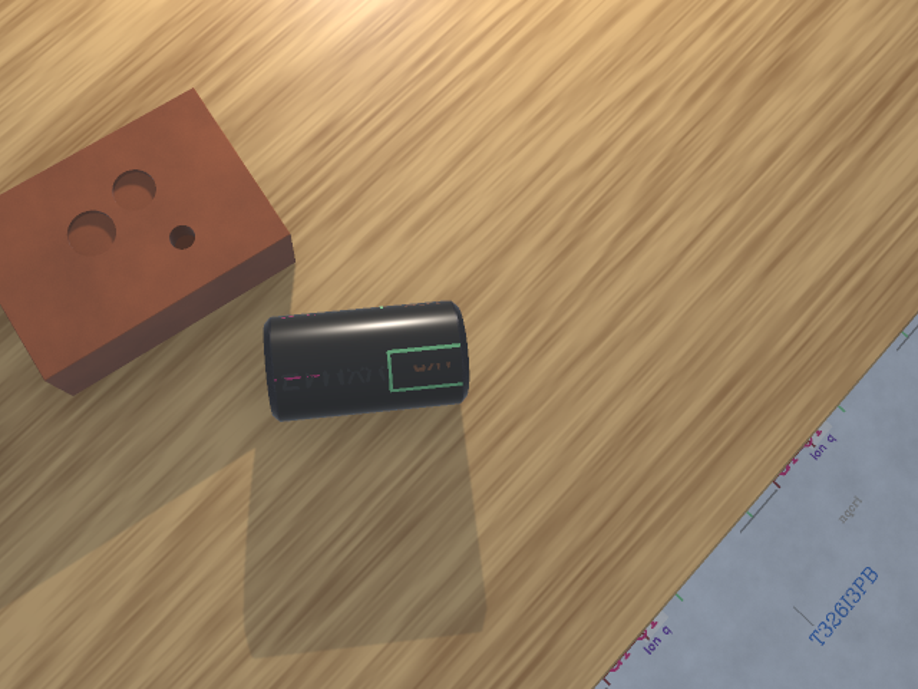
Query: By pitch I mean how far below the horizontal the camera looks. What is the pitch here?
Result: 75°
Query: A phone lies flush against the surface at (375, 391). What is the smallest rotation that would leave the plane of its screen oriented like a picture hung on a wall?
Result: 43°
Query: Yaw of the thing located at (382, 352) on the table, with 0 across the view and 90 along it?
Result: 7°
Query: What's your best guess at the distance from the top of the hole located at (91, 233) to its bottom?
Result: 0.4 centimetres
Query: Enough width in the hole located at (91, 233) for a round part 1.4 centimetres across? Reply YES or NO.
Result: YES
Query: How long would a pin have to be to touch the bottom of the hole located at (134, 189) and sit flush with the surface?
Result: 0.4 centimetres
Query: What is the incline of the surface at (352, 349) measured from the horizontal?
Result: 1°
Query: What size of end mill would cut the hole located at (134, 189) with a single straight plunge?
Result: 2.7 centimetres
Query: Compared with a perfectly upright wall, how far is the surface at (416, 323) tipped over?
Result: 65°
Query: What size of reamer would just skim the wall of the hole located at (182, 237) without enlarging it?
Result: 1.6 centimetres
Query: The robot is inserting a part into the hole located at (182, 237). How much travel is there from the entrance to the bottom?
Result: 1.8 centimetres
